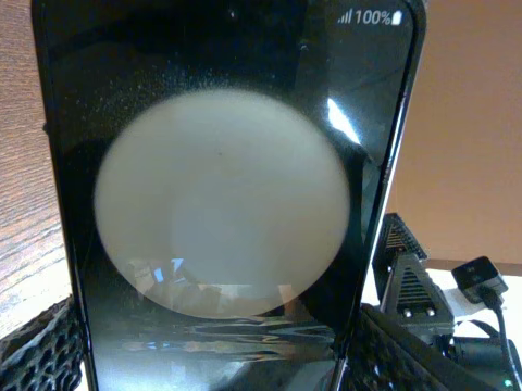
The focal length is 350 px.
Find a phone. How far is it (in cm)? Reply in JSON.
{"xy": [225, 102], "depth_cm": 7.0}
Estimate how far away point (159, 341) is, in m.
0.09
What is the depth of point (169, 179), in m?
0.08
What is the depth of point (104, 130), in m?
0.07
